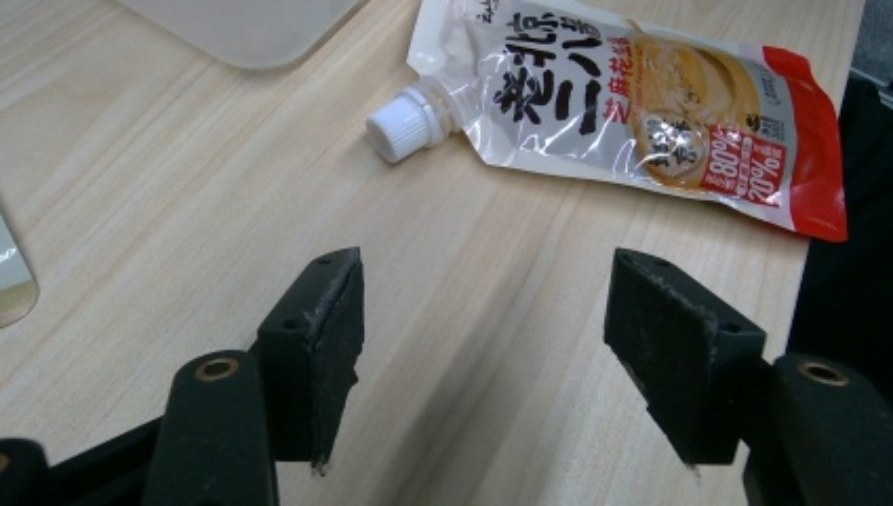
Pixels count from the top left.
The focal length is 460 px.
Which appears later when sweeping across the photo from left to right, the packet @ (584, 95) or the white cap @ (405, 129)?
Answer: the packet
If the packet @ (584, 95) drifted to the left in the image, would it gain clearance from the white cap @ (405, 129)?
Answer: no
